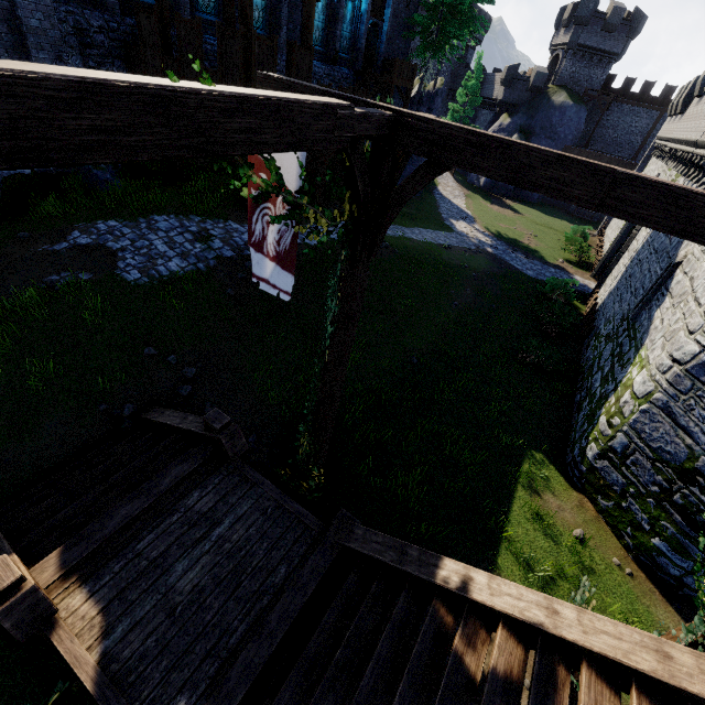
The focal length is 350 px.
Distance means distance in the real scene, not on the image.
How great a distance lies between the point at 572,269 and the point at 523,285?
277 inches

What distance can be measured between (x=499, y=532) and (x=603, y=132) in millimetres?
51095

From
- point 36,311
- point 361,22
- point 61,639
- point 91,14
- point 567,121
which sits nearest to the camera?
point 61,639

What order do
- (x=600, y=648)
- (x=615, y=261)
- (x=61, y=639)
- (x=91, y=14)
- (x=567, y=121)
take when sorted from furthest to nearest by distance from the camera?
(x=567, y=121)
(x=615, y=261)
(x=91, y=14)
(x=61, y=639)
(x=600, y=648)

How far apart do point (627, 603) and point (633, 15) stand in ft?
171

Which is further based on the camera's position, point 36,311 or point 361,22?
point 361,22

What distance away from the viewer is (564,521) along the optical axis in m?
9.30

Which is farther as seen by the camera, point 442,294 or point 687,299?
point 442,294

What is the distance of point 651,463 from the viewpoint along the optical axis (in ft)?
27.6

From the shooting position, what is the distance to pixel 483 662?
378cm

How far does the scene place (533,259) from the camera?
25.3 m

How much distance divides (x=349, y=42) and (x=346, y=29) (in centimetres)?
83

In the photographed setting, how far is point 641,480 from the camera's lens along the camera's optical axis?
28.3 ft

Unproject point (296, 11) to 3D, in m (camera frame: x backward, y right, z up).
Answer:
(-19.23, -3.04, 18.60)

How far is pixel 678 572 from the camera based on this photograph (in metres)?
8.13

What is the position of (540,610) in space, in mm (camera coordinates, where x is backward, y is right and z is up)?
(-3816, 2033, -2797)

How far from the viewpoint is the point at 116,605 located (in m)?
4.39

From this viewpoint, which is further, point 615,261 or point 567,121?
point 567,121

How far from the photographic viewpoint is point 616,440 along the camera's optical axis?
9.23m

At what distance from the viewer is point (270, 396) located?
9.69 metres

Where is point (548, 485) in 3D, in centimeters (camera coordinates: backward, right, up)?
(-1011, 561, -381)

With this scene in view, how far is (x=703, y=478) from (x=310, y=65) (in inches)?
657

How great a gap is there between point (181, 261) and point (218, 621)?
906 centimetres
